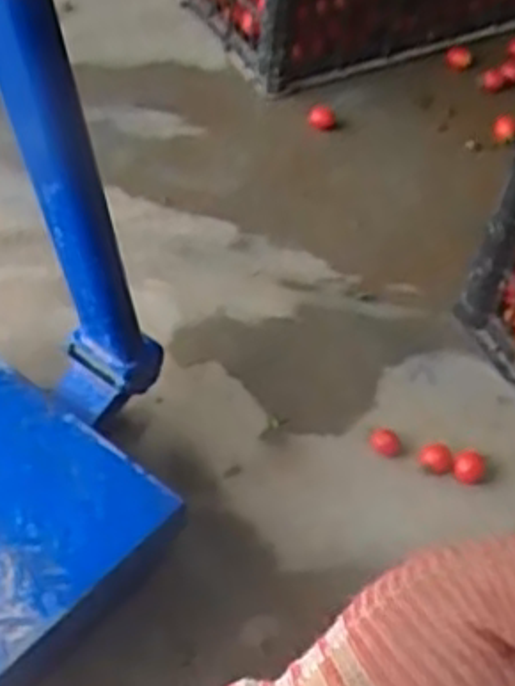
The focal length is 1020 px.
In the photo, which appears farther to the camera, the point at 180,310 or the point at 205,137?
the point at 205,137

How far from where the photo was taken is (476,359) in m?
1.008

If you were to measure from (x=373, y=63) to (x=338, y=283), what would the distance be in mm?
438

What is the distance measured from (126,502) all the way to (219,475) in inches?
6.07

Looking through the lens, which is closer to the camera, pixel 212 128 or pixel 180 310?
pixel 180 310

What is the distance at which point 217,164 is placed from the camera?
1246mm

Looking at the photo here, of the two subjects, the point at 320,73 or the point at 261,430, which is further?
the point at 320,73

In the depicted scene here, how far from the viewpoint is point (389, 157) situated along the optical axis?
123.5 centimetres

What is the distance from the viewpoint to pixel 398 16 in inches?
52.17

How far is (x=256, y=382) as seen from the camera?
105.9 cm

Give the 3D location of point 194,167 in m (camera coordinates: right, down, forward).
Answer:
(-0.078, -0.216, 1.251)

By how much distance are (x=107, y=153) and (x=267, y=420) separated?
0.468 meters

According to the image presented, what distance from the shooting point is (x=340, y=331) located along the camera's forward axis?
3.461 feet

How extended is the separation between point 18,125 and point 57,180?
76 millimetres

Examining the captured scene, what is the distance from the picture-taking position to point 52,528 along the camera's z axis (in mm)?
733

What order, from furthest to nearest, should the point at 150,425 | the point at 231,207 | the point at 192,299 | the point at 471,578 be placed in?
1. the point at 231,207
2. the point at 192,299
3. the point at 150,425
4. the point at 471,578

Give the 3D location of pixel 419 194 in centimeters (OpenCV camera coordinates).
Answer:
(18.9, -17.4, 120.9)

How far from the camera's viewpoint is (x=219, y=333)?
1023 mm

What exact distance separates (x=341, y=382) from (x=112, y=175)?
0.417m

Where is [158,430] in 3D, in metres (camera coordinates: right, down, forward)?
(-0.089, 0.079, 0.915)

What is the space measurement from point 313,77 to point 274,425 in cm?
57.1

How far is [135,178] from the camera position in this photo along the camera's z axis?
4.175 feet

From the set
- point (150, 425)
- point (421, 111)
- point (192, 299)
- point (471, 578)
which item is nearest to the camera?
point (471, 578)
